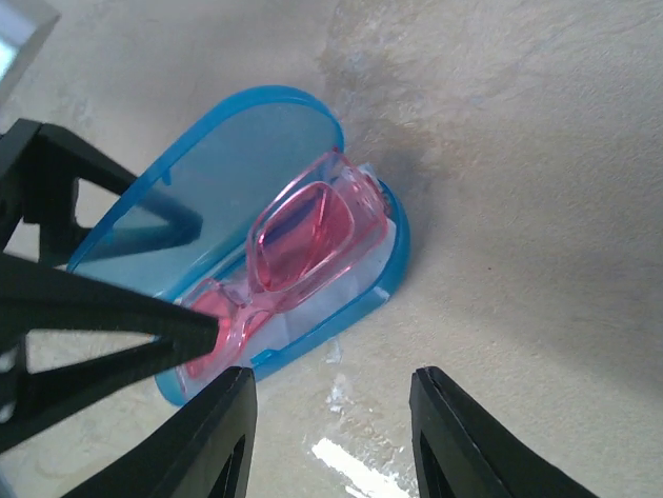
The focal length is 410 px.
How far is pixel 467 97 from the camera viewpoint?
0.171m

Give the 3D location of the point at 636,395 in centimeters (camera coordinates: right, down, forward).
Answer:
(9.5, 4.6, 12.7)

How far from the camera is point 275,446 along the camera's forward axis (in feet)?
0.655

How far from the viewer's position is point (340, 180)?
16.0 centimetres

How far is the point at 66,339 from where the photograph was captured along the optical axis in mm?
327

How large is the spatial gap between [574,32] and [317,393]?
181mm

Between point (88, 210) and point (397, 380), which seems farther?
point (88, 210)

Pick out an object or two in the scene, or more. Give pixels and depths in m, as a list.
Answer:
- lid (206, 206): 0.171 m
- case (329, 331): 0.187 m
- sunglasses (312, 233): 0.169 m

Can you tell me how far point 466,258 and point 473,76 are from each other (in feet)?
0.252

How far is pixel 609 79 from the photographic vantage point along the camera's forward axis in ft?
0.470

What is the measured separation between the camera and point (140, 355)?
0.476 feet

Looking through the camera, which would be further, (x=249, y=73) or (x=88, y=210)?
(x=88, y=210)

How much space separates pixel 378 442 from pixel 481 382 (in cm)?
5.1

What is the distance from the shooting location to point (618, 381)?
0.426 feet

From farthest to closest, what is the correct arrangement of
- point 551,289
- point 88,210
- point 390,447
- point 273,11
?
point 88,210 → point 273,11 → point 390,447 → point 551,289

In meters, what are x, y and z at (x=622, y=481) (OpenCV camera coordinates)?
(0.090, 0.072, 0.126)

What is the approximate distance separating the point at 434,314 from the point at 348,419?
61 millimetres

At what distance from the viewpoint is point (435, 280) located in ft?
0.551
